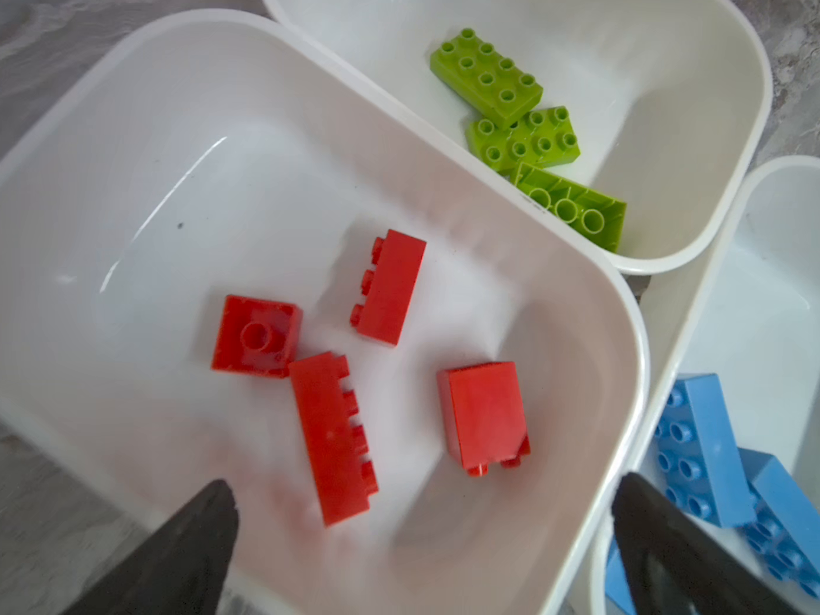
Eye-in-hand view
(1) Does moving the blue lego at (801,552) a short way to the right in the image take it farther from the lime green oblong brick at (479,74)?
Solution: yes
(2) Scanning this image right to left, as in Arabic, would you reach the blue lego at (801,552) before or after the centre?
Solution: before
